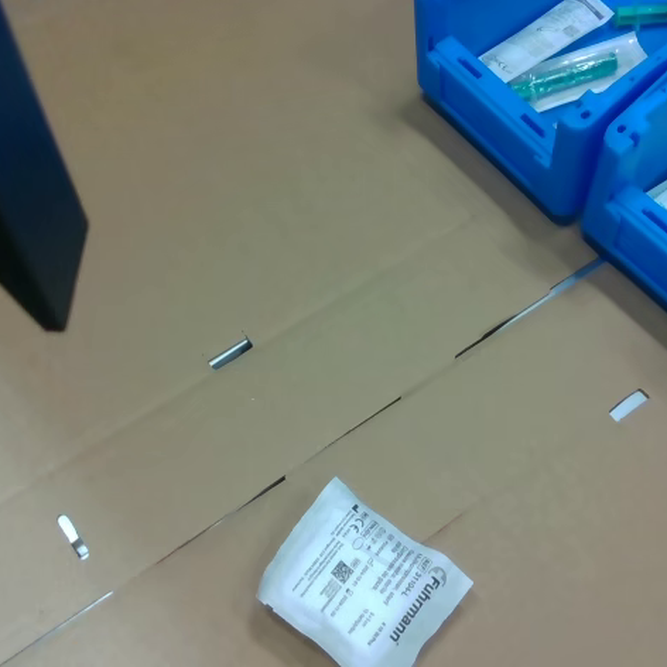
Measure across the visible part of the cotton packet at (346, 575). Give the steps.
Physical span ≈ 8.1 cm
Opposite edges: (291, 533), (430, 639)
Apparent span = √((430 - 291)² + (639 - 533)²) = 175 px
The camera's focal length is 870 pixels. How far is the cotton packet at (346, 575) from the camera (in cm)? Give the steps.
Depth = focal length × physical span / apparent span = 870 × 8.1 / 175 = 40.3 cm
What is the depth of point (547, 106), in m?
0.603
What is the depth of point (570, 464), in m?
0.482
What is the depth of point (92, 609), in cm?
42.9
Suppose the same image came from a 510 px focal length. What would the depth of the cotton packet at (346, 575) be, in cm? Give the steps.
Depth = focal length × physical span / apparent span = 510 × 8.1 / 175 = 23.6 cm
